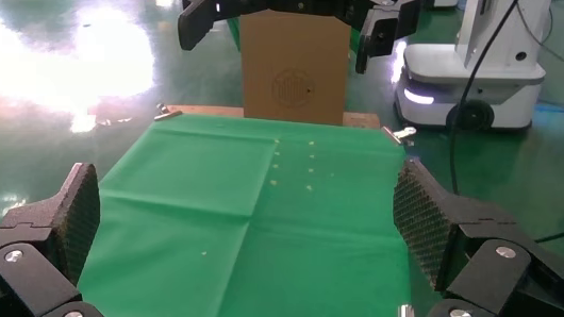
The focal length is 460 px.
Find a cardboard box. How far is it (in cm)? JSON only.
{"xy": [295, 45], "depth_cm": 146.4}
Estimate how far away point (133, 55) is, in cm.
294.8
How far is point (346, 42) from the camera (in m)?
1.45
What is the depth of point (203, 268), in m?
0.70
